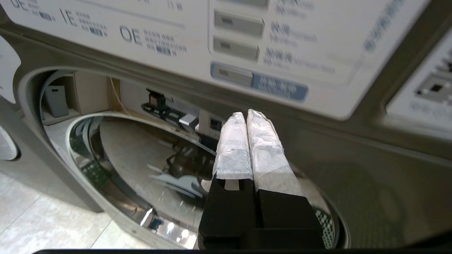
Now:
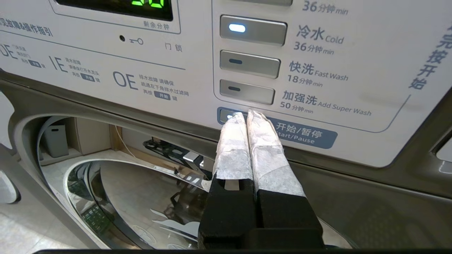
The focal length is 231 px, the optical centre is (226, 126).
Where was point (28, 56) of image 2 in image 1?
[38, 8]
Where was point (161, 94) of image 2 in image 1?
[163, 49]
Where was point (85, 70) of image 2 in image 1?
[94, 24]
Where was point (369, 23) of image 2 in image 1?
out of view
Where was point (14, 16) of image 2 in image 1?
out of view
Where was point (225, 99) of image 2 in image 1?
[217, 55]
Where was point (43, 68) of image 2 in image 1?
[53, 21]
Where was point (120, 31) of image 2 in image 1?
out of view
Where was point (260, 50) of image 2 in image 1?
[245, 13]
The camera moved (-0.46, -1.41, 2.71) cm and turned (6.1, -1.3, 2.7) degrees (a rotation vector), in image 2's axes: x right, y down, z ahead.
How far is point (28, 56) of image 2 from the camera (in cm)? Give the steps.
Same point in image 1: (38, 8)
Lens distortion: small
Without the rotation = (38, 8) rotated by (-6.1, 1.3, -2.7) degrees = (50, 47)
Shift in x = 50 - 28 = 22 px
Pixels from centre = 50 - 226 = -176 px
Depth = (focal length * move right - pixels from centre * move ahead) / shift = (231 * (-0.46) - (-176) * 2.71) / 22 = (-106.26 - (-476.96)) / 22 = 370.7 / 22 = 16.8 cm
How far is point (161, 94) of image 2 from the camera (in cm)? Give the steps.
Same point in image 1: (163, 49)
Lens distortion: small
Without the rotation = (163, 49) rotated by (-6.1, 1.3, -2.7) degrees = (167, 79)
Shift in y = 79 - 94 = -15 px
Pixels from centre = 79 - 126 = -47 px
Depth = (focal length * move down - pixels from centre * move ahead) / shift = (231 * (-1.41) - (-47) * 2.71) / (-15) = (-325.71 - (-127.37)) / (-15) = -198.34 / (-15) = 13.2 cm
